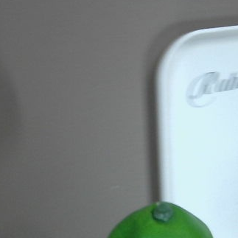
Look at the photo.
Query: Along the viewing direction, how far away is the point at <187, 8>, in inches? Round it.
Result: Around 10in.
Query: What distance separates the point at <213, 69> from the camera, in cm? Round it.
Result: Maybe 27cm.
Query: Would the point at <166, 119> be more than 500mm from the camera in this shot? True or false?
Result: False.
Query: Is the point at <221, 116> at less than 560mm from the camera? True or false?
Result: True.
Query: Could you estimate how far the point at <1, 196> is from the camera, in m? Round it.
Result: Roughly 0.25m.
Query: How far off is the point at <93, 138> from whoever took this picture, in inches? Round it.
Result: Close to 10in.
